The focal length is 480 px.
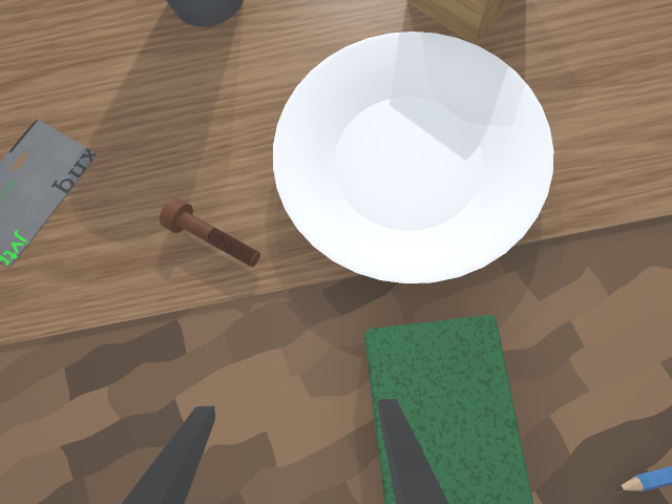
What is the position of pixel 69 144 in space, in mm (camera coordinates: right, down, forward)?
(-171, -69, 307)

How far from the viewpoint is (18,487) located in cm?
25.5

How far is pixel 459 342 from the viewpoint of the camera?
9.21 inches

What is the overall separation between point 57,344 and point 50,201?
3.53 inches

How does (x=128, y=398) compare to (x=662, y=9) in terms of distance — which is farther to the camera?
(x=662, y=9)

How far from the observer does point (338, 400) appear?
25.4cm

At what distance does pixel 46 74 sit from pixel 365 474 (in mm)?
327

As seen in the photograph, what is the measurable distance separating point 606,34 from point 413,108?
5.23 inches

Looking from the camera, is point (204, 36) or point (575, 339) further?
point (204, 36)

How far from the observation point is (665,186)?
0.886ft

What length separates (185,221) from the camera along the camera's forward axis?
0.890 ft

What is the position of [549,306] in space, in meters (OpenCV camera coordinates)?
(0.116, 0.029, 0.259)

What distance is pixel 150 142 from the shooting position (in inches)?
11.96

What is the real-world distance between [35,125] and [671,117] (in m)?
0.397

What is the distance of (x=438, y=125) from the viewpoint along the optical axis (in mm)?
287

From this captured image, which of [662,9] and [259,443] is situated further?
[662,9]

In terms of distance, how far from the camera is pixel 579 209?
0.270m

